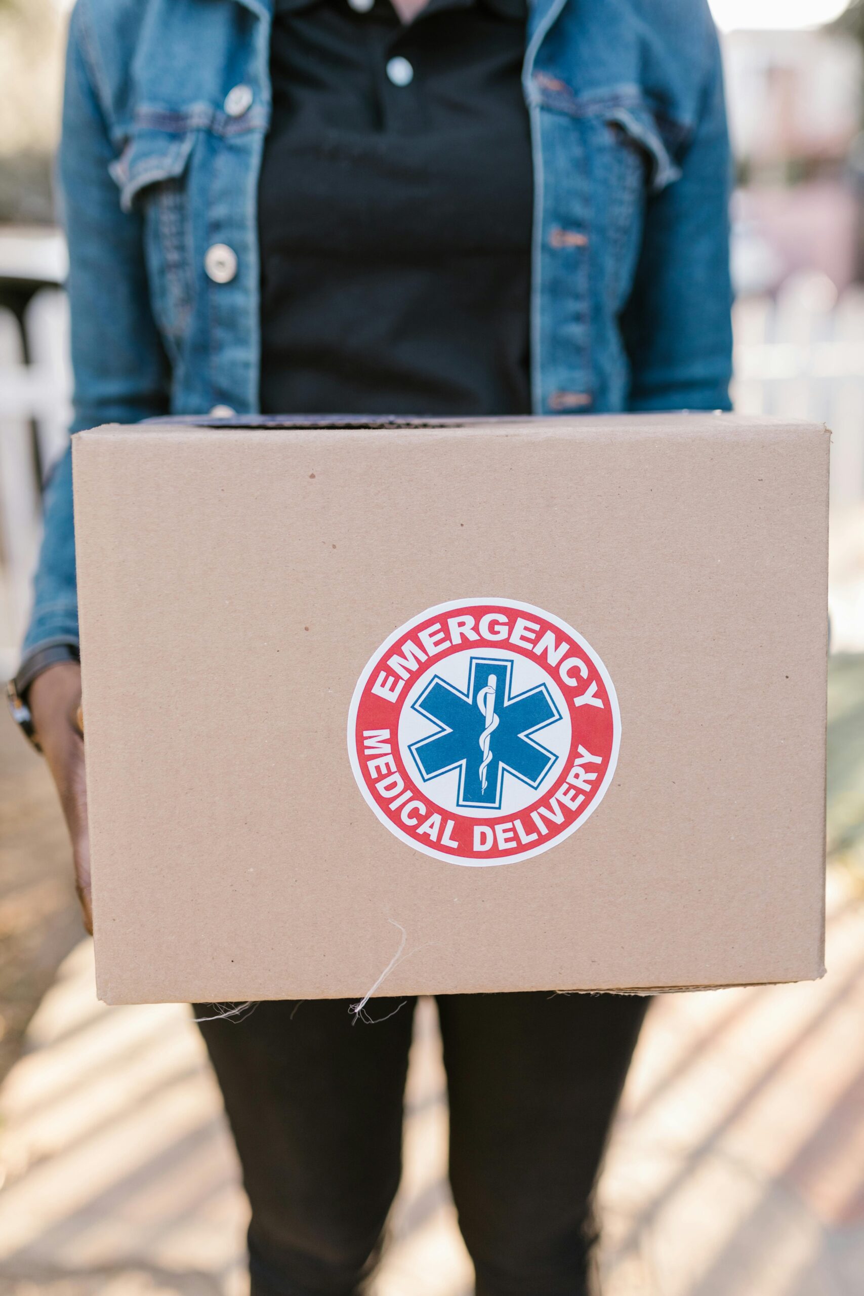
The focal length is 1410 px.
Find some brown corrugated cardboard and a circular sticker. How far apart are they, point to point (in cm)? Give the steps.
Brown corrugated cardboard: pixel (504, 705), depth ≈ 72.1 cm
Circular sticker: pixel (483, 731), depth ≈ 72.1 cm
Gap across the image ≈ 1.7 cm
Depth gap = 72.1 − 72.1 = 0.0 cm
Total distance = √(gap across the image² + depth gap²) = √(1.7² + 0.0²) = 1.7 cm
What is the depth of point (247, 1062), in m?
0.883
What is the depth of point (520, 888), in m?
0.746
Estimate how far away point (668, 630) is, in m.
0.733
